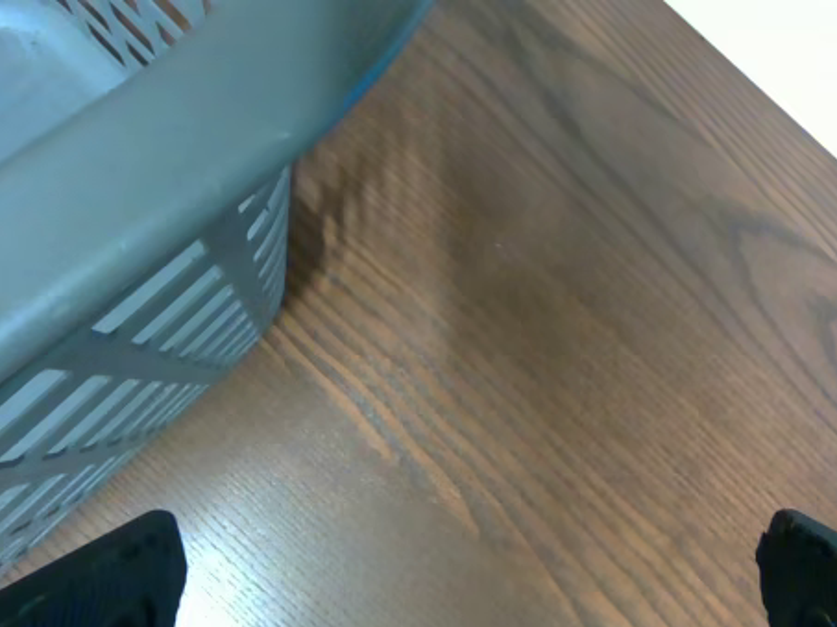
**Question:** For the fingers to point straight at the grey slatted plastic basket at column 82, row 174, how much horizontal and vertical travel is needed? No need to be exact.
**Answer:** 2 inches left, then 2 inches up.

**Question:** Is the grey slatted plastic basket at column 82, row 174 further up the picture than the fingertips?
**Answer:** Yes.

